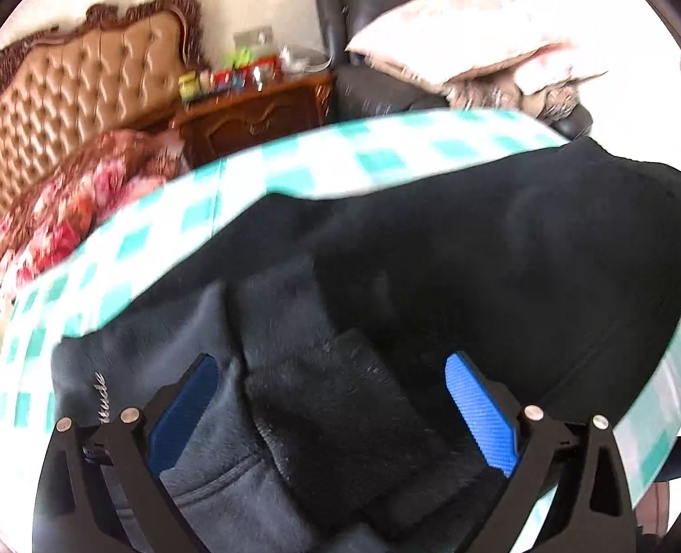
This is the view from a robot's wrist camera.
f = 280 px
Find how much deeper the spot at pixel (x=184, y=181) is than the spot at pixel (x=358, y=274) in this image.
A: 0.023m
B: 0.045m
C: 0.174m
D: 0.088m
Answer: C
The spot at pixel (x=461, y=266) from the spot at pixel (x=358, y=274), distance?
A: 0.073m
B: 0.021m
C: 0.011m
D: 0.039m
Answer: A
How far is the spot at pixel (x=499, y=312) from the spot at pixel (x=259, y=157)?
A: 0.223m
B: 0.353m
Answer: B
